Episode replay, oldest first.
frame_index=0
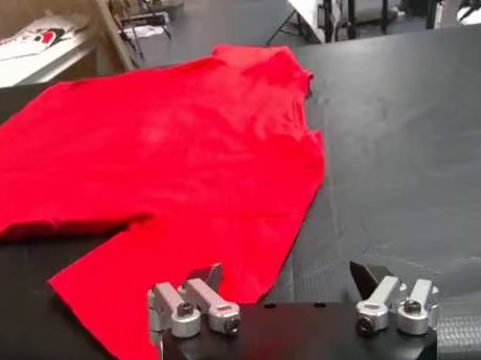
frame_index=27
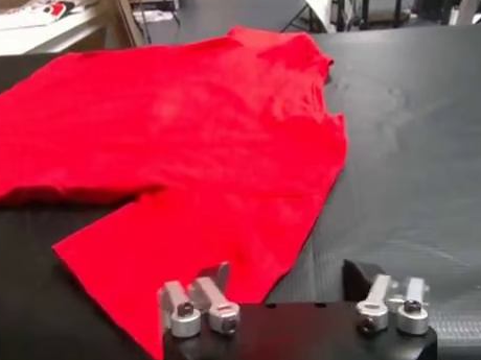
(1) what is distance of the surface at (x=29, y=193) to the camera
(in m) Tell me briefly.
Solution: 0.319 m, roughly.
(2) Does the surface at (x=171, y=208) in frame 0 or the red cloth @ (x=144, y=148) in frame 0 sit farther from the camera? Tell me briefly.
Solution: The red cloth @ (x=144, y=148) in frame 0.
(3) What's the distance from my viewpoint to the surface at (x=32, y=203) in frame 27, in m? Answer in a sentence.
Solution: I'd estimate 0.322 m.
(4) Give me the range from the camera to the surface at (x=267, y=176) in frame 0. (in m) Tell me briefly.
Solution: Depth: 0.344 m.
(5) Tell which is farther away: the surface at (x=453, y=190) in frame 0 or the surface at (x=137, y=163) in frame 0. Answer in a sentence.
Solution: The farther one is the surface at (x=137, y=163) in frame 0.
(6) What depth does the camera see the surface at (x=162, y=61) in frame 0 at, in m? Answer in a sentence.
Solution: The depth is 3.637 m.
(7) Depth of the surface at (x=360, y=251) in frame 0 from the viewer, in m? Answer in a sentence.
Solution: I'd estimate 0.264 m.
